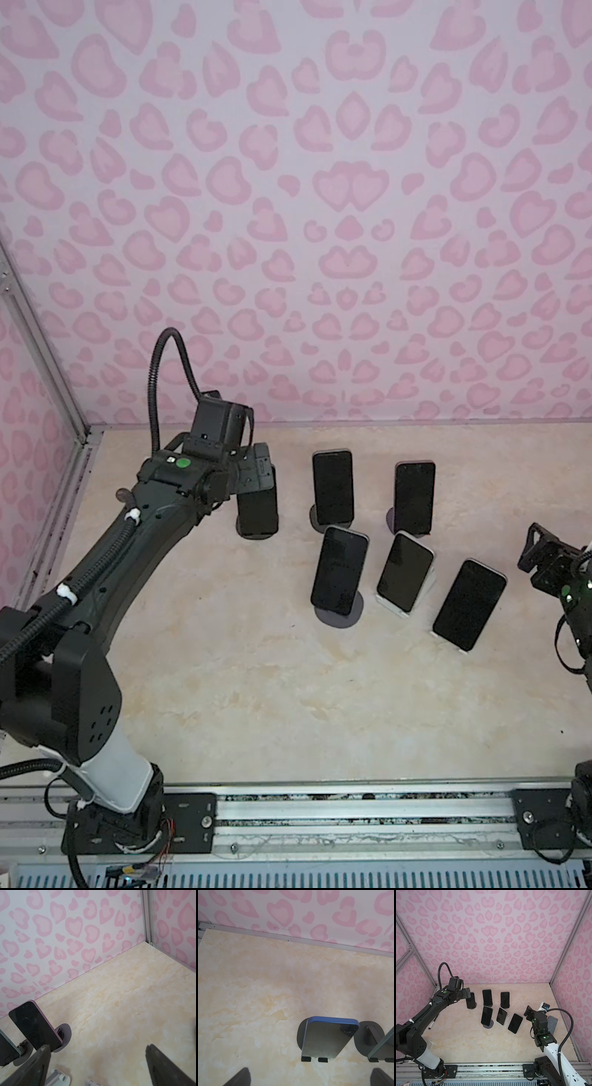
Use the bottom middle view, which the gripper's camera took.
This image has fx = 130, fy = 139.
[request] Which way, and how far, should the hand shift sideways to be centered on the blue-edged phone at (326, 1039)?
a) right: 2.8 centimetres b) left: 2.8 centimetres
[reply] a
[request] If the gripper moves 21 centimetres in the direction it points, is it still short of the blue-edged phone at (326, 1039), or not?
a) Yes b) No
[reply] b
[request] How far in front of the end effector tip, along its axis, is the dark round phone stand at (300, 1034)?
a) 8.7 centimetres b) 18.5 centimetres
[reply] b
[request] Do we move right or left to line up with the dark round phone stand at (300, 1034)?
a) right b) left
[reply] b
